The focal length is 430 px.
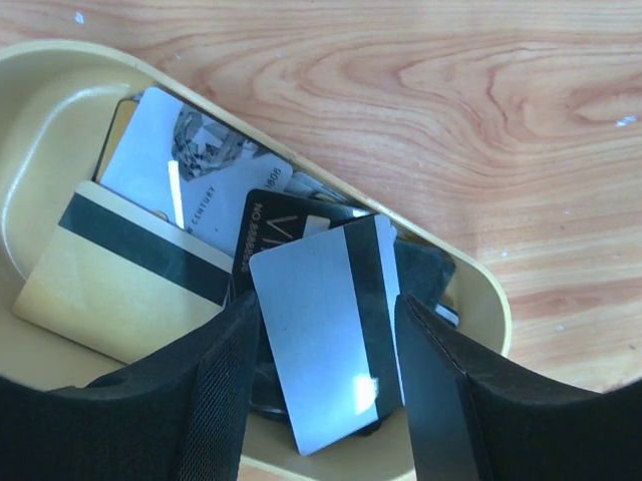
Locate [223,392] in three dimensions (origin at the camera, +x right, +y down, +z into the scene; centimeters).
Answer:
(-2.0, 3.2, 9.1)

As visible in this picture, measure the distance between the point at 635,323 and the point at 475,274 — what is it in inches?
5.36

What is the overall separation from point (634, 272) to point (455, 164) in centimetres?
12.0

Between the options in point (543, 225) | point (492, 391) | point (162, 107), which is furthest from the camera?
point (543, 225)

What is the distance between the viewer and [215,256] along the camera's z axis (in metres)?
0.154

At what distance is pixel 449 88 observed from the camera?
172 millimetres

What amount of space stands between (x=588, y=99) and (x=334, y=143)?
115 millimetres

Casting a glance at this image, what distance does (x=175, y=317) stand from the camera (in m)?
0.160

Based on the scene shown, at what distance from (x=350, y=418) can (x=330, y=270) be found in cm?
5.9

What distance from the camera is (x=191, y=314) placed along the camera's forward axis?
6.30 inches

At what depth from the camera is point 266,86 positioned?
0.159 metres

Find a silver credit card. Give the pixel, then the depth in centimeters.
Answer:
(316, 332), 15.1 centimeters

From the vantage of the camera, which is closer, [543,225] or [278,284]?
[278,284]

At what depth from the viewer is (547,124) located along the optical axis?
0.184 m

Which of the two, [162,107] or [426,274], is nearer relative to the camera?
[162,107]

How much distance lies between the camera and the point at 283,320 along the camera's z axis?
0.483ft

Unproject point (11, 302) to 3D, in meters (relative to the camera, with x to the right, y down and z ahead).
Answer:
(-0.112, 0.022, 0.158)

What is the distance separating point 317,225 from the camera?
15.3cm
